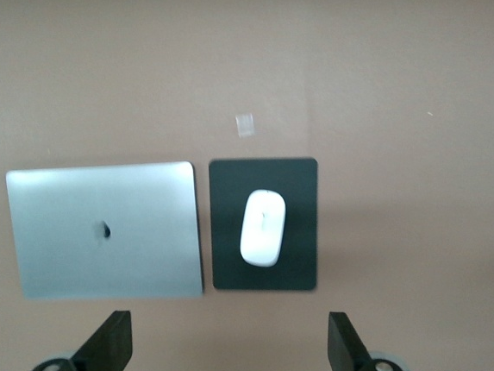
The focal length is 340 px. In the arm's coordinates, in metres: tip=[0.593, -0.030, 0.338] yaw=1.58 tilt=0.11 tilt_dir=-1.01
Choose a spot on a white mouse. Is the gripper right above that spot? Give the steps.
White mouse: pixel (265, 207)
Spot straight below the gripper: (266, 201)
Error right in the image ≈ -0.003 m
Error up in the image ≈ -0.009 m
Image right, in the arm's axes = (cos(yaw), sin(yaw)) = (cos(1.58), sin(1.58)) = (-0.009, 1.000)
Image up, in the arm's axes = (-sin(yaw), cos(yaw)) = (-1.000, -0.009)
Move = error right × image right + error up × image up = -0.003 × (-0.009, 1.000) + (-0.009) × (-1.000, -0.009) = (0.009, -0.003) m
New position = tip + move = (0.593, -0.030) + (0.009, -0.003) = (0.602, -0.033) m
Length of the move = √(0.009² + (-0.003)²) = 0.009 m
Lined up (within 0.02 m)? 0.009 < 0.02, so yes
